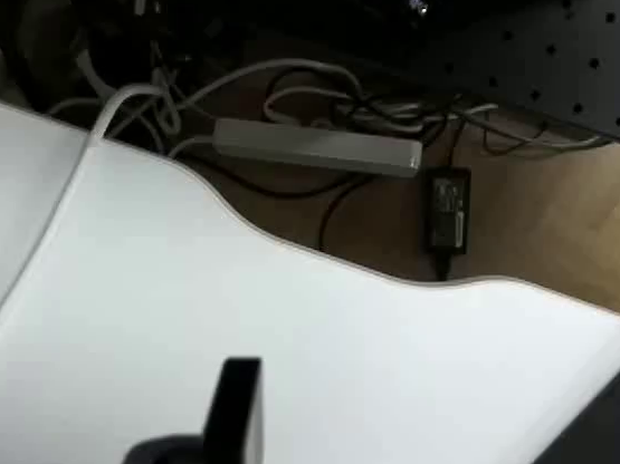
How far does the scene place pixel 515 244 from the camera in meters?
1.318

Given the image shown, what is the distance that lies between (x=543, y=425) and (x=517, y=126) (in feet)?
2.504

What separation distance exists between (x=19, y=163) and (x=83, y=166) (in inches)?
1.85

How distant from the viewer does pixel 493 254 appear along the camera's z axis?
52.00 inches

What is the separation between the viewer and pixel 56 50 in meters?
1.305

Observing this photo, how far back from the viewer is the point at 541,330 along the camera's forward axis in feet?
1.978

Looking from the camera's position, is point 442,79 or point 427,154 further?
point 427,154

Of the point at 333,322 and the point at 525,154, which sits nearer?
the point at 333,322

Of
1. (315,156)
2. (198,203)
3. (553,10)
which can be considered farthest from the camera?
(315,156)

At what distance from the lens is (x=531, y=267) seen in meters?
1.319

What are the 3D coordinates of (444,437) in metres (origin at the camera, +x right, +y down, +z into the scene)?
(0.103, 0.159, 0.617)

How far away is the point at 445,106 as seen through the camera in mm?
1259

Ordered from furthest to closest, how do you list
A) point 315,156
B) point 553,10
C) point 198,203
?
point 315,156, point 198,203, point 553,10

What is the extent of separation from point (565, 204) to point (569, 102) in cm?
79.3

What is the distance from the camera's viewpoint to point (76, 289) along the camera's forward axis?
2.030 feet

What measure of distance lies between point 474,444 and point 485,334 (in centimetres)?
8.8

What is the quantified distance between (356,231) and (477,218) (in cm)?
19.6

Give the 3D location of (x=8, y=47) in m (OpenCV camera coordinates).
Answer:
(-0.457, -0.279, 1.291)

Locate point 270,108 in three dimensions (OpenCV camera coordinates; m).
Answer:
(-0.060, -0.191, 1.303)

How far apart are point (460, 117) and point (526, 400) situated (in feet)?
2.465

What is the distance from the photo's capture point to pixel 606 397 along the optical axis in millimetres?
602

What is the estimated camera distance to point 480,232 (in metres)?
1.320

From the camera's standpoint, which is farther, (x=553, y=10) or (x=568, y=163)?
(x=568, y=163)
